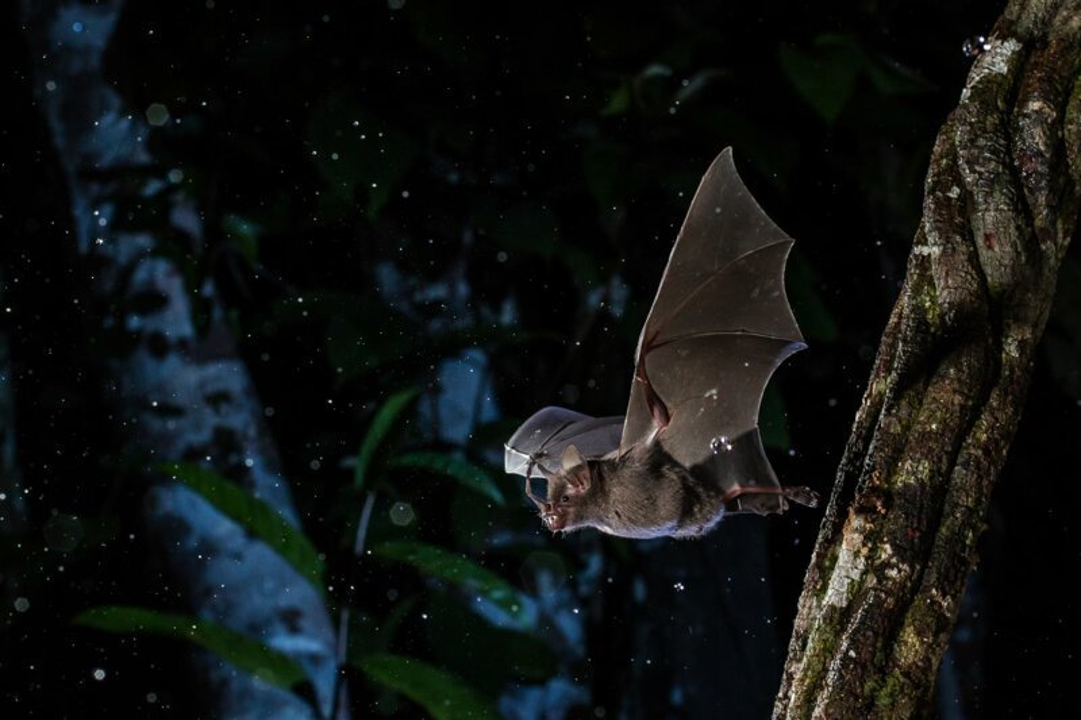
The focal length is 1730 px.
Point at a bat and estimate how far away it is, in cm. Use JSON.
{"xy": [683, 389], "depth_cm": 75.4}
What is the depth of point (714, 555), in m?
1.36
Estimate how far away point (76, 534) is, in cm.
129.3
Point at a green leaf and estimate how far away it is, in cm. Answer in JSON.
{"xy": [203, 638], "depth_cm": 102.2}
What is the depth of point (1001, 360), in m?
0.61
